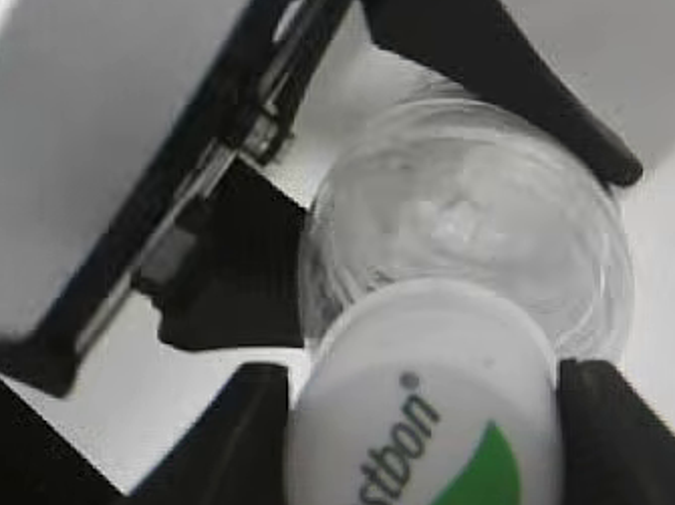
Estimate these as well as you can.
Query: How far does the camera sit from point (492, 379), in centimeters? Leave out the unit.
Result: 10.4
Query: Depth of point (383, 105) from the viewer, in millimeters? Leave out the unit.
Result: 269
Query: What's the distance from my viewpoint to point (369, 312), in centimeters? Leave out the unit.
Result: 11.7
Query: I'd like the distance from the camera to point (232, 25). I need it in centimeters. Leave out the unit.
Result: 10.2
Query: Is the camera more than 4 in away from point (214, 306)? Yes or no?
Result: Yes.
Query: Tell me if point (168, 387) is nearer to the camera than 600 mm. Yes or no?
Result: Yes.
